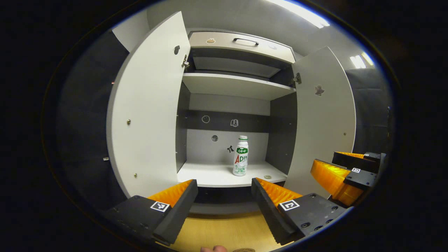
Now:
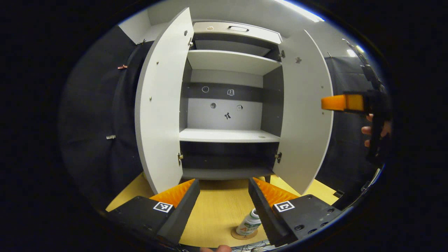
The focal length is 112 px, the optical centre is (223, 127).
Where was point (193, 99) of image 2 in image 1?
[192, 130]
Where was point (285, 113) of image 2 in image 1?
[296, 154]
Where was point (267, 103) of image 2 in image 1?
[274, 132]
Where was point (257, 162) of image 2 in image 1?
hidden
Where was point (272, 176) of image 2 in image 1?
hidden
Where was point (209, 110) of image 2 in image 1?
[210, 143]
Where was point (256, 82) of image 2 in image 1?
[262, 110]
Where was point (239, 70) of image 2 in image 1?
[245, 95]
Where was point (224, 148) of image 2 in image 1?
hidden
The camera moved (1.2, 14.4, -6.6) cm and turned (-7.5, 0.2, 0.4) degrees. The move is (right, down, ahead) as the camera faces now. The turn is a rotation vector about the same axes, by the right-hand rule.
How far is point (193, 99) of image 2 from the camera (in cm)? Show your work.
In image 1: (192, 130)
Lens distortion: too large to triangulate
Estimated depth ≈ 68.5 cm
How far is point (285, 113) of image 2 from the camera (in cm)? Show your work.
In image 1: (296, 154)
Lens distortion: too large to triangulate
Estimated depth ≈ 45.3 cm
